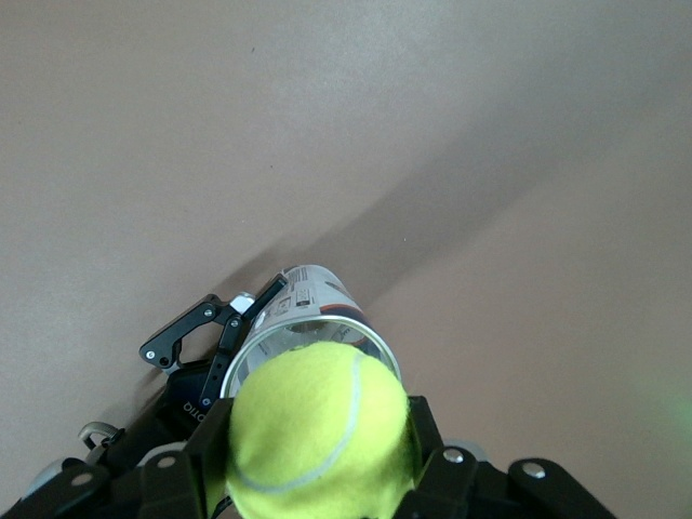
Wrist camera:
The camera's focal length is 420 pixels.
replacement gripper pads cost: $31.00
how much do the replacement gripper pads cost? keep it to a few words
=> $31.00
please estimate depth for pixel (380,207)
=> 367 millimetres
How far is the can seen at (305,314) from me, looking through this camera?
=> 192 millimetres
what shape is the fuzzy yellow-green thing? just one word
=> round
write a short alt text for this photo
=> robot gripper holding a tennis ball by a can
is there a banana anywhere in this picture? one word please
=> no
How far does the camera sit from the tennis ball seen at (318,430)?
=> 119 millimetres
